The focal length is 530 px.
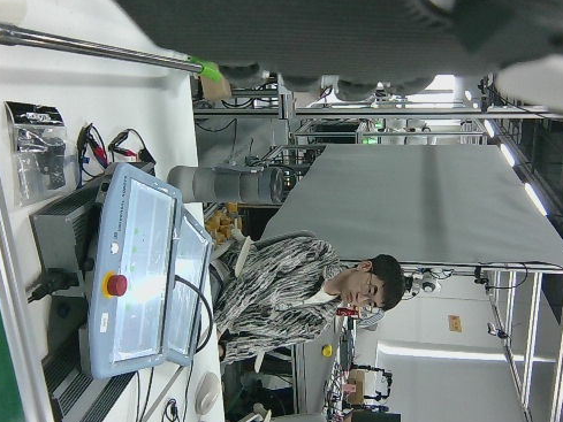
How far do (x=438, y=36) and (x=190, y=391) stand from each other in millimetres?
1237

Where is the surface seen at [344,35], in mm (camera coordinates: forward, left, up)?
(88, -11, 29)

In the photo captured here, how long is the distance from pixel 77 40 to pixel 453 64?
29.32 inches

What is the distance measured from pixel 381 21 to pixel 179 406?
119.5cm

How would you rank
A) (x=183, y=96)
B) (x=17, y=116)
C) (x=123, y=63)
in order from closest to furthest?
(x=17, y=116), (x=123, y=63), (x=183, y=96)

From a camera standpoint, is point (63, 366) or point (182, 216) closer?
point (63, 366)

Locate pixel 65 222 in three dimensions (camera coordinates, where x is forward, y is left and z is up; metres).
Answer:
(0.718, 0.286, -0.015)

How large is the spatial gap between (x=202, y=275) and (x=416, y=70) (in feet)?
3.30

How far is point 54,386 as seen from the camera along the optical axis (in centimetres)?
72.7

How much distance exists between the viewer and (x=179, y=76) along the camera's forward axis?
3.708ft

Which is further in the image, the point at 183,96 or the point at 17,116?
the point at 183,96

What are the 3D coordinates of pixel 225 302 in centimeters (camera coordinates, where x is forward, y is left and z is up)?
(171.0, 17.9, -29.4)

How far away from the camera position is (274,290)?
1751 millimetres

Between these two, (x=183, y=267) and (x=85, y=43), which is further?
(x=183, y=267)

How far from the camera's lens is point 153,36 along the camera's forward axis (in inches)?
3.79

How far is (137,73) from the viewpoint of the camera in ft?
3.20

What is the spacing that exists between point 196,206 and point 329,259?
740 mm

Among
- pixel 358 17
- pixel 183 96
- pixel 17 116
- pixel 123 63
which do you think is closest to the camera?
pixel 358 17

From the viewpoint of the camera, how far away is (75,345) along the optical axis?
0.79 metres

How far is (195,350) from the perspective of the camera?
3.671 feet

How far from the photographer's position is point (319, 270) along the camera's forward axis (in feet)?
5.91

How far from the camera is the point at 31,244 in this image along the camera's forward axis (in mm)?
724

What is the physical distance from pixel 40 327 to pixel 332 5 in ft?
2.50
